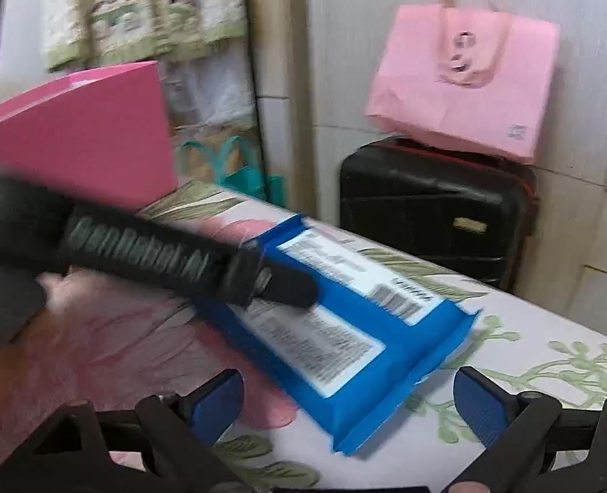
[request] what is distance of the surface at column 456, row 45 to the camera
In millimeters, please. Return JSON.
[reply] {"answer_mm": 613}
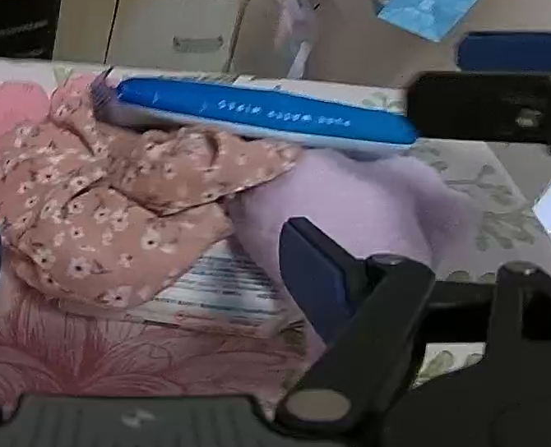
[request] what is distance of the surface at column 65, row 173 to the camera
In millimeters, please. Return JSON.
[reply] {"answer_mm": 173}
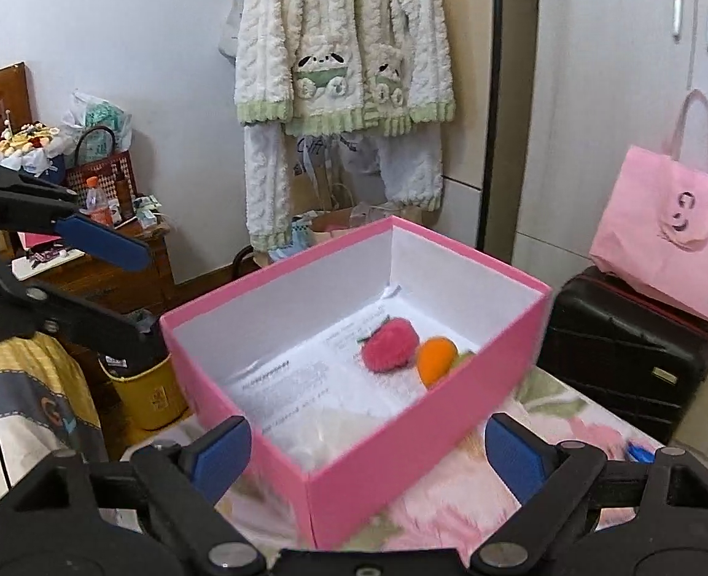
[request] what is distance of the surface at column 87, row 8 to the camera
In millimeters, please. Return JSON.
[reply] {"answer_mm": 1024}
